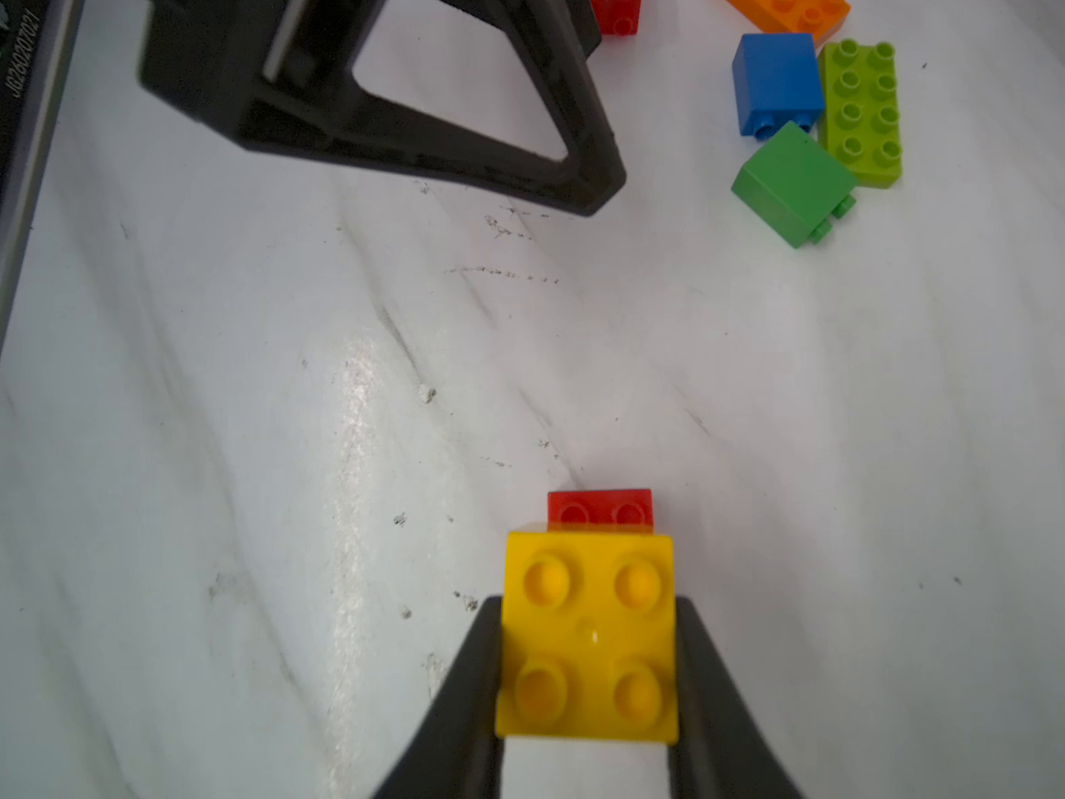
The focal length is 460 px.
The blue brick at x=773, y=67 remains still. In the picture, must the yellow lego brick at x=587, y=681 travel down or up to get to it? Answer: up
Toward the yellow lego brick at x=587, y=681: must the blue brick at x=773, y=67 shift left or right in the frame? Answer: left
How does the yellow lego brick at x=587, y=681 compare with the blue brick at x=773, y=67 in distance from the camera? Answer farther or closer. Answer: closer
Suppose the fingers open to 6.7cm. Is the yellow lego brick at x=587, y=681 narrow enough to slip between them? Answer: yes
